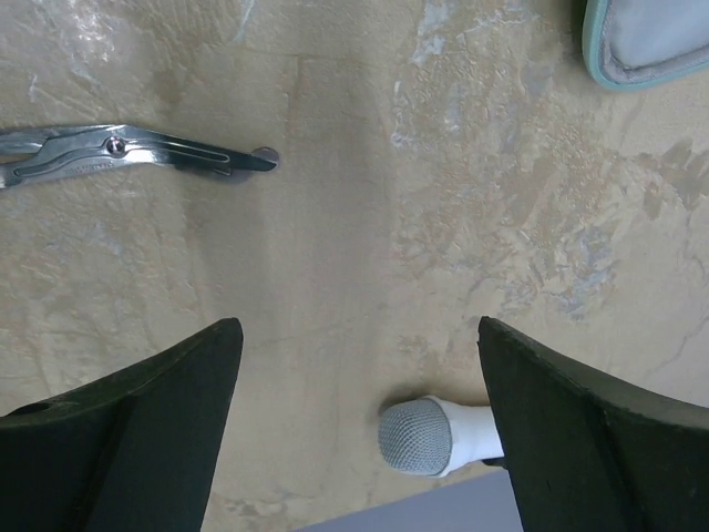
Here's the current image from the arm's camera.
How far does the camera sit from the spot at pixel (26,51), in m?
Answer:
0.130 m
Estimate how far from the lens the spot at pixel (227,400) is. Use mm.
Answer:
132 mm
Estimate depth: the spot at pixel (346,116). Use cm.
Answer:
16.8 cm
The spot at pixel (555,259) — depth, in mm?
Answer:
250 mm
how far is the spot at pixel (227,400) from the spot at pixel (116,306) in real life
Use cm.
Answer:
9.2 cm
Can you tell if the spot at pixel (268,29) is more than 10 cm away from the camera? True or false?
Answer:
true
